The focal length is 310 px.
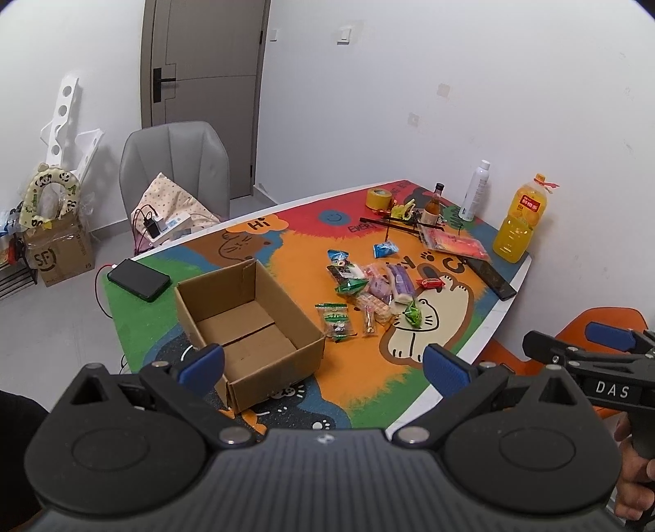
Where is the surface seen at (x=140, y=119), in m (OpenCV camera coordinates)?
(-1.199, -1.009, 1.536)

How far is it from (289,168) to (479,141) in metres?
1.344

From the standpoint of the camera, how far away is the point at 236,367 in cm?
46.4

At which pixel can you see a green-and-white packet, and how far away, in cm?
(337,321), 55.6 cm

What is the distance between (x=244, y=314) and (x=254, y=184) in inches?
83.50

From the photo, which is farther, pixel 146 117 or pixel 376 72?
pixel 146 117

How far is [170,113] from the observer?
164.3cm

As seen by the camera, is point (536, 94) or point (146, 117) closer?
point (536, 94)

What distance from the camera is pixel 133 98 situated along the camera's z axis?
55.62 inches

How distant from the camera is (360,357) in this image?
526 millimetres

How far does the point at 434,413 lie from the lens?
6.8 cm

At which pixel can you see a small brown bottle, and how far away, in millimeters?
(434, 205), 894 millimeters

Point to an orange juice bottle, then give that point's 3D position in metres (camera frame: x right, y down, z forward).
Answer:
[520, 217], at (0.595, -0.172, 0.775)

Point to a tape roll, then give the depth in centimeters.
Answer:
(379, 199), 94.7 centimeters

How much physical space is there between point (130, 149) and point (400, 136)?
45.64 inches

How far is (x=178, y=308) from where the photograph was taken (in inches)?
17.99

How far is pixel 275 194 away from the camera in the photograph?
7.390ft

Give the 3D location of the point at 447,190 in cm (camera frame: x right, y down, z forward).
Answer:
(51.6, -35.1, 117.3)

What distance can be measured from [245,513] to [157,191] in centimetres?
127.4

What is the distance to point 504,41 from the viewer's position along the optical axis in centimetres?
71.3

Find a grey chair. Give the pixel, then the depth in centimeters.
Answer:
(176, 164), 112.8 centimeters

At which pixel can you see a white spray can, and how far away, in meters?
(475,190), 0.959 meters

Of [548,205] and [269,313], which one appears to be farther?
[548,205]
